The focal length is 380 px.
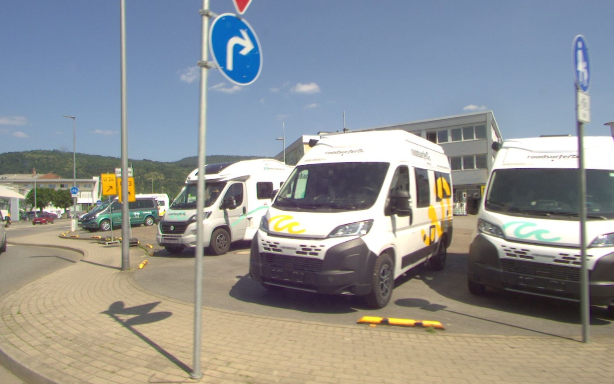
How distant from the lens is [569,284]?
16.0ft

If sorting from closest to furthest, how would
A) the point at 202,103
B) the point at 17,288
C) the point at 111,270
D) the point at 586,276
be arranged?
the point at 202,103 < the point at 586,276 < the point at 17,288 < the point at 111,270

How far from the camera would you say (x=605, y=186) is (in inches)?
280

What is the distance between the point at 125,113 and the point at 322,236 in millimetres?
6208

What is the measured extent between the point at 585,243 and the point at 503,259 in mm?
959

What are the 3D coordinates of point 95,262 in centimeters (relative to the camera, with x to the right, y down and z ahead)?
(-566, 183, 1005)

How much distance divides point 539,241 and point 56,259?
43.6 ft

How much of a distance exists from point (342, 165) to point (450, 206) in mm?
3559

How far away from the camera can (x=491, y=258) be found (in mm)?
5448

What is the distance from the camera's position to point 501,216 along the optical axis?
5.77 meters

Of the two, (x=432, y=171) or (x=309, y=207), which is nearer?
(x=309, y=207)

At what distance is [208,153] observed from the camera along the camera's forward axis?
3293mm

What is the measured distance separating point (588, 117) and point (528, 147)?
8.81ft

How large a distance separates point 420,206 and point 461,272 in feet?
8.26

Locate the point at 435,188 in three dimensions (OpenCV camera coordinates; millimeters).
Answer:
(2491, -63, 7451)

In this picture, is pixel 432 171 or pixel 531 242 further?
pixel 432 171

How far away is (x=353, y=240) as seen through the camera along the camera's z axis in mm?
4865

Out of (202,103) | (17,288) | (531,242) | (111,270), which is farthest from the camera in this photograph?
(111,270)

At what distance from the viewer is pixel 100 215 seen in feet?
76.9

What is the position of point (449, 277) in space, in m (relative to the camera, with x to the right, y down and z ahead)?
(2.82, 1.62, 7.54)

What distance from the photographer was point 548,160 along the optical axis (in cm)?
632

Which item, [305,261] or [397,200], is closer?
[305,261]

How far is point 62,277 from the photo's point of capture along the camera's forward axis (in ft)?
25.9
